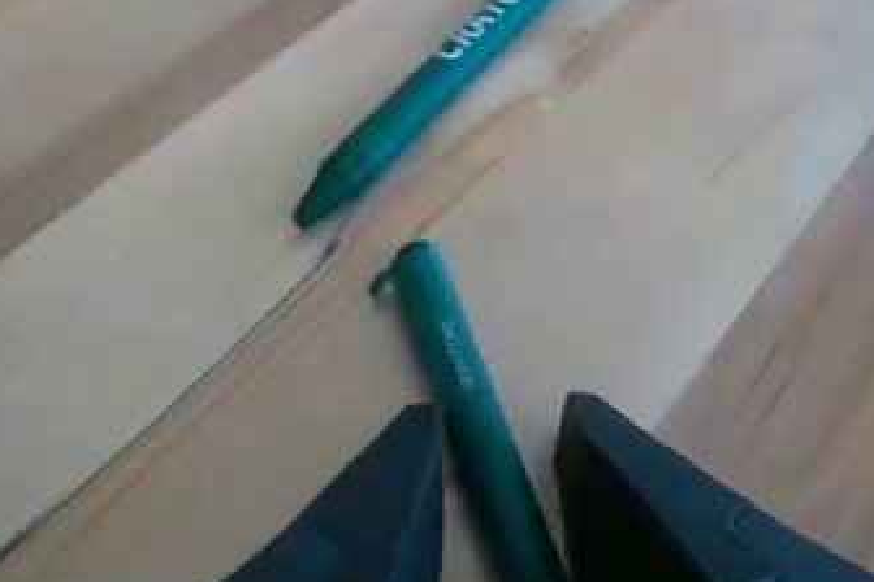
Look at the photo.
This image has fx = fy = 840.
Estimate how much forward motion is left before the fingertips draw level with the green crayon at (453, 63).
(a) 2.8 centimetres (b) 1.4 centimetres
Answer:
a
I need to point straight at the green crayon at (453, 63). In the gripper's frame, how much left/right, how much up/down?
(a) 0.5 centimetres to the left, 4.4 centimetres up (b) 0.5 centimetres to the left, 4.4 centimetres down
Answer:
a
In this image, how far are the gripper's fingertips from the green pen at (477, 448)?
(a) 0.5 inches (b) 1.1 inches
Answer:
a
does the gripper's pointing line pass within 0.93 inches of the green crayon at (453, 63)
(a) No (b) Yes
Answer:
a
